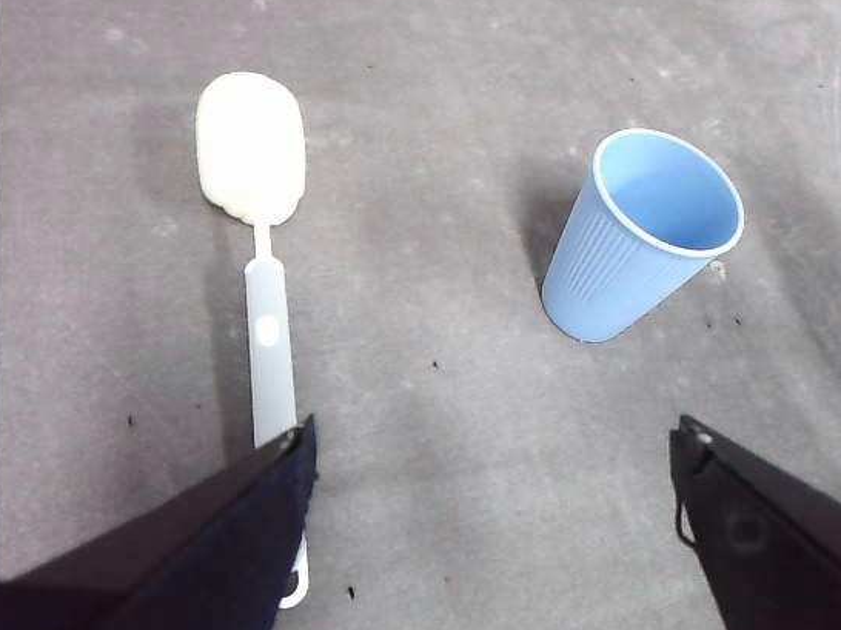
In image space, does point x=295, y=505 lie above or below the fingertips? below
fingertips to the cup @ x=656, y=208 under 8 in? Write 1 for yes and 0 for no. 0
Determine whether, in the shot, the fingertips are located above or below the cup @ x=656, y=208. below
